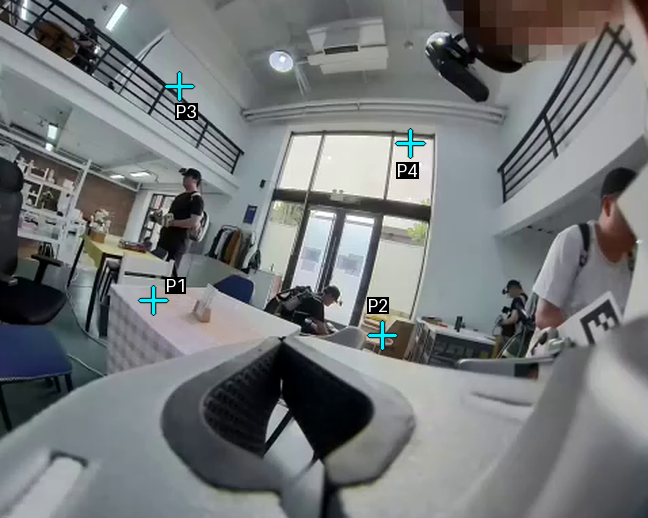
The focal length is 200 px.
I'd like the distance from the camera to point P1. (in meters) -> 0.71 metres
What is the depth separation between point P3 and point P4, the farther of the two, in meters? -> 1.53 metres
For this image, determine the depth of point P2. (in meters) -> 3.00 metres
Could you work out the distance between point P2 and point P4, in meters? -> 4.01 metres
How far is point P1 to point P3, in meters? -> 4.68 metres
